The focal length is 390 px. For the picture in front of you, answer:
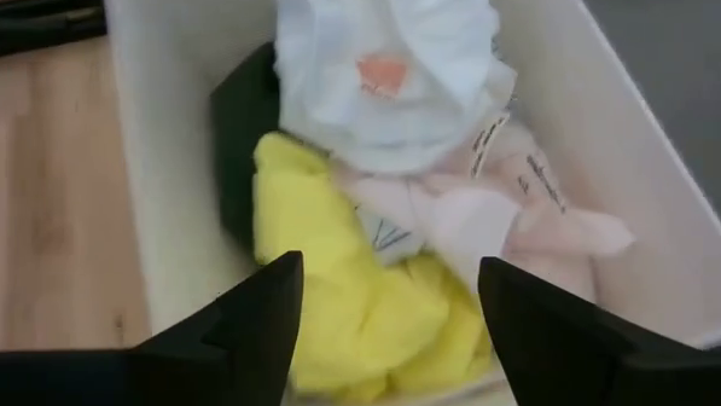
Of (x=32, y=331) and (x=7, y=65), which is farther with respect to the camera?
(x=7, y=65)

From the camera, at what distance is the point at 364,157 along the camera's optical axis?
25.8 cm

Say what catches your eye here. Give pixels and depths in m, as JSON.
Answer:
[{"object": "white garment", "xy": [385, 57], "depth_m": 0.254}]

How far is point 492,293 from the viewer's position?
0.097 meters

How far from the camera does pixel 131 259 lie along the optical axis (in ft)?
1.393

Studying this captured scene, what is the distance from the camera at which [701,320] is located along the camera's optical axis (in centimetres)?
20.4

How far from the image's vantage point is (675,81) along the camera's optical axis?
0.417 meters

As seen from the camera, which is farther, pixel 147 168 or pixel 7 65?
pixel 7 65

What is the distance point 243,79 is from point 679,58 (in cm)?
46.4

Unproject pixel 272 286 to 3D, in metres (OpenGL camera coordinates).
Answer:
(-0.018, -0.017, -0.081)

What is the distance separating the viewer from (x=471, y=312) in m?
0.243

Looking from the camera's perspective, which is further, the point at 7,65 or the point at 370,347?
the point at 7,65

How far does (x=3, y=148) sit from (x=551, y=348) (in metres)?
0.619

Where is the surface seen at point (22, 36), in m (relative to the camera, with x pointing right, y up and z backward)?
(-0.440, 0.216, -0.497)

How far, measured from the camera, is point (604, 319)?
70 mm

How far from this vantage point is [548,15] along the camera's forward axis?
0.267 metres

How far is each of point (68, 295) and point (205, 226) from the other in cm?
25.4

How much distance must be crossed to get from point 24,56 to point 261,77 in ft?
1.295
